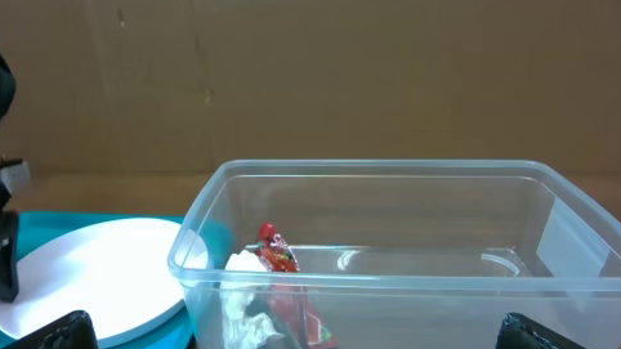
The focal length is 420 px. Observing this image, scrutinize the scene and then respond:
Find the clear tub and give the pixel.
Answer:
(607, 286)

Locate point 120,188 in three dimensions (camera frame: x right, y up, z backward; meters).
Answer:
(-0.277, -0.021, -0.597)

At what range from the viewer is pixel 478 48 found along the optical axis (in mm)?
546

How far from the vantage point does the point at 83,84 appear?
0.585 m

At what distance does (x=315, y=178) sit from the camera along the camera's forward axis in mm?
415

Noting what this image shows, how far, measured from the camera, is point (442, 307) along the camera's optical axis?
26.1cm

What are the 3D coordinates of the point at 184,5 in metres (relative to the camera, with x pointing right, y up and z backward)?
(-0.163, 0.218, -0.536)

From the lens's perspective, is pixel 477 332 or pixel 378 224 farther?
pixel 378 224

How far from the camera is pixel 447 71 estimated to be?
0.560 meters

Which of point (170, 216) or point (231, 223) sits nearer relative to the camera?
point (231, 223)

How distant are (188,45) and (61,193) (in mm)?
280

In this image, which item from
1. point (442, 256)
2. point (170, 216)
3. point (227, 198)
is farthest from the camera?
point (170, 216)

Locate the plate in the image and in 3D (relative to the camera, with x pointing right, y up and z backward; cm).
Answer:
[99, 286], at (-19.9, -10.6, -38.4)

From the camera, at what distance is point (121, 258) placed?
42.1 cm

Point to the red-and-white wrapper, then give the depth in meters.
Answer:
[285,292], 0.260 meters

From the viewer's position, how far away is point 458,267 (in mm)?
415

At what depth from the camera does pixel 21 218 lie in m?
0.488

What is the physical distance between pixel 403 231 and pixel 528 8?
32.6 centimetres

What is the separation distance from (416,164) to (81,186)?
0.483 meters

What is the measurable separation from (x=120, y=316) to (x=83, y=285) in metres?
0.068
